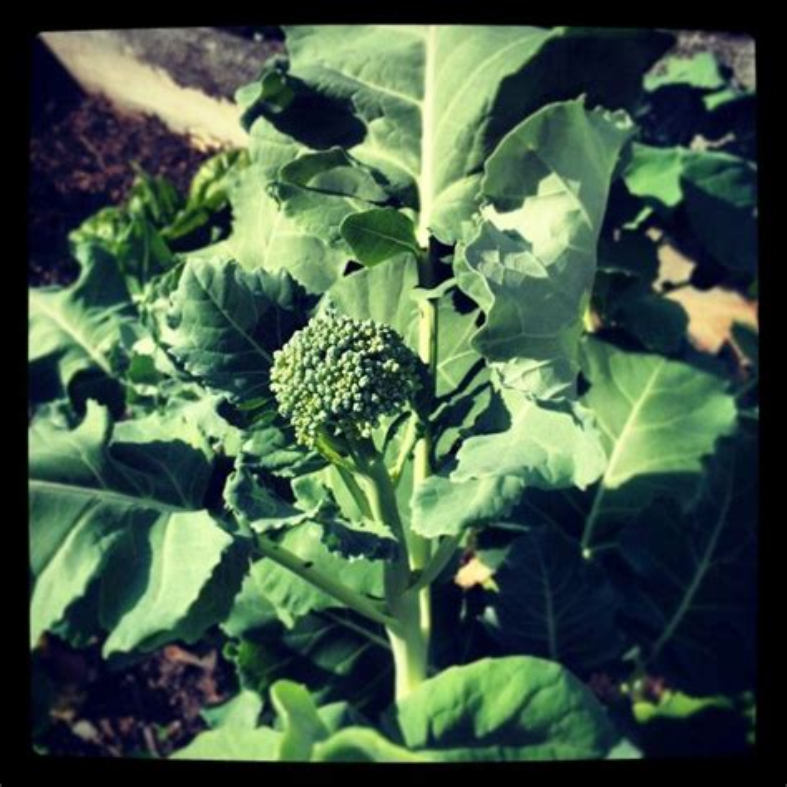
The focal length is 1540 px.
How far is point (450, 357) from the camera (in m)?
0.86
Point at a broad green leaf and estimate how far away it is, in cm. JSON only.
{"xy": [447, 95], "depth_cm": 89.6}
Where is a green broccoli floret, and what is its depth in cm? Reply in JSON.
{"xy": [342, 377], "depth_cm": 74.5}
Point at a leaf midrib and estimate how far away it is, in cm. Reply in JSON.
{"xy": [618, 450], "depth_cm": 99.8}
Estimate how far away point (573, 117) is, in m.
0.77
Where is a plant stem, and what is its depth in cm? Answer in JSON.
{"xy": [427, 434], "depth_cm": 82.1}
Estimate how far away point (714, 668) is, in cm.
97.7
